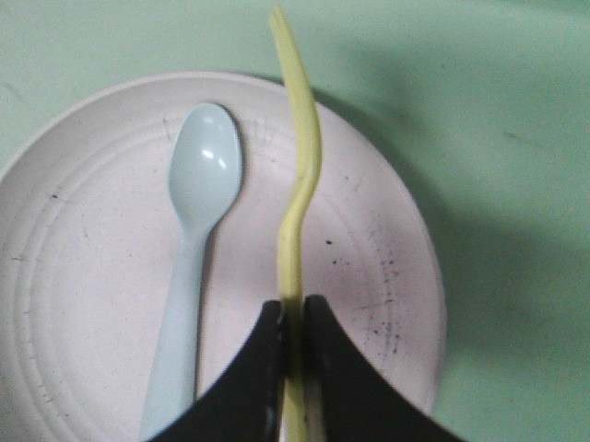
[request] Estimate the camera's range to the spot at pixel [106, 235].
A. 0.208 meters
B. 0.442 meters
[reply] A
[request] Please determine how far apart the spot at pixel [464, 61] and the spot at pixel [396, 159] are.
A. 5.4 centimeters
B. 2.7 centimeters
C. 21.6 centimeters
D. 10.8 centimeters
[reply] A
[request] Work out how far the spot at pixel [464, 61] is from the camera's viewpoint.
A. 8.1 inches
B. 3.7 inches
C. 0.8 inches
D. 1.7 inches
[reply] A
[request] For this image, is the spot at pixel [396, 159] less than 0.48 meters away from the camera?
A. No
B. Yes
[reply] B
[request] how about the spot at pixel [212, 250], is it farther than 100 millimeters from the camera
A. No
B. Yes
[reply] B
